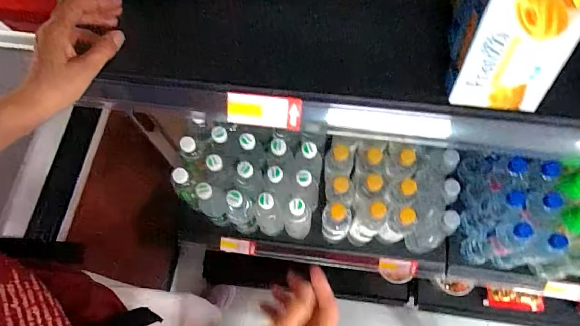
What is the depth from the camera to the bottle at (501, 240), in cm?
89.7
